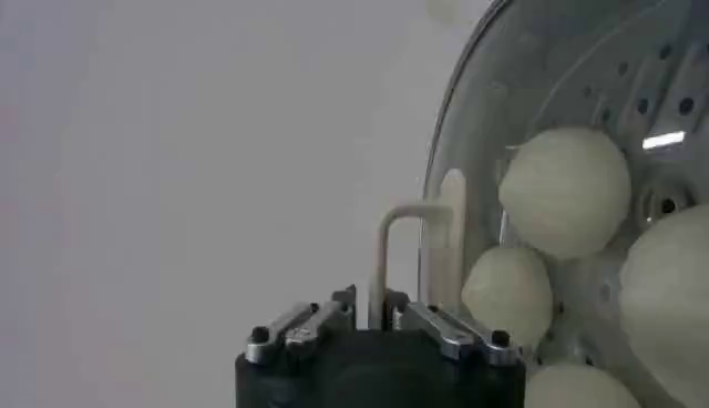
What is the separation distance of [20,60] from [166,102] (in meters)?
0.214

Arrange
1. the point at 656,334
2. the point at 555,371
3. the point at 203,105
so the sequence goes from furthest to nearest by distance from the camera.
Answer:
the point at 203,105 → the point at 555,371 → the point at 656,334

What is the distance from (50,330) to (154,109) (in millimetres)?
349

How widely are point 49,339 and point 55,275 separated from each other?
92 millimetres

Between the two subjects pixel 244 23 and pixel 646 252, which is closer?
pixel 646 252

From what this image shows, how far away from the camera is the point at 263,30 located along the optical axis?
0.510 meters

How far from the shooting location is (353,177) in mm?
519

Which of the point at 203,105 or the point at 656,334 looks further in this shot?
the point at 203,105

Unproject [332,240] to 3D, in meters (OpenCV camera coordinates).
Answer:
(-0.027, 0.050, 0.519)

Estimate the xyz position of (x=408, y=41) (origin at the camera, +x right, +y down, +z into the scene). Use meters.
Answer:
(0.080, -0.232, 0.520)

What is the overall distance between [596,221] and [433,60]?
1.309 ft

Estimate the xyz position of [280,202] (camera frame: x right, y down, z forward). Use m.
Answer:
(-0.100, -0.003, 0.517)

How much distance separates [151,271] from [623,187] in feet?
1.802

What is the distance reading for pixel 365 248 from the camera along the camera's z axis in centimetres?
52.1

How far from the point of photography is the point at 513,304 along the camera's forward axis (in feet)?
0.807

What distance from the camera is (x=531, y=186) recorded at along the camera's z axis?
0.196 m

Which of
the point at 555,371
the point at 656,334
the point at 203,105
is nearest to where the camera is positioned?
the point at 656,334

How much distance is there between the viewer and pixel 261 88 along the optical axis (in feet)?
1.677

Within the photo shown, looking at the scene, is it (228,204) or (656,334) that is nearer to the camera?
(656,334)

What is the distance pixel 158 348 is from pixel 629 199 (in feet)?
1.865

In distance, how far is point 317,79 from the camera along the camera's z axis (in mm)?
516

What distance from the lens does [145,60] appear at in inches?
20.20

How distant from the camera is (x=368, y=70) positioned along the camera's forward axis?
51.8cm
